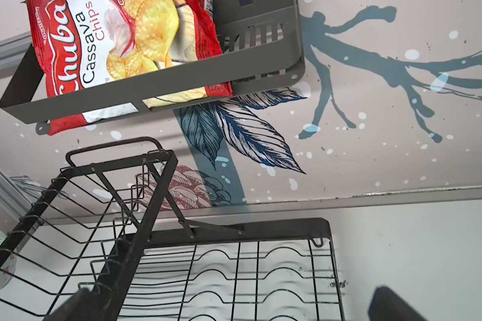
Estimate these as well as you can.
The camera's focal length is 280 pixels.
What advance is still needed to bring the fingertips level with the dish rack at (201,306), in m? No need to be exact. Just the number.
0.23

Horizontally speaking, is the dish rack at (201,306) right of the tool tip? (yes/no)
no

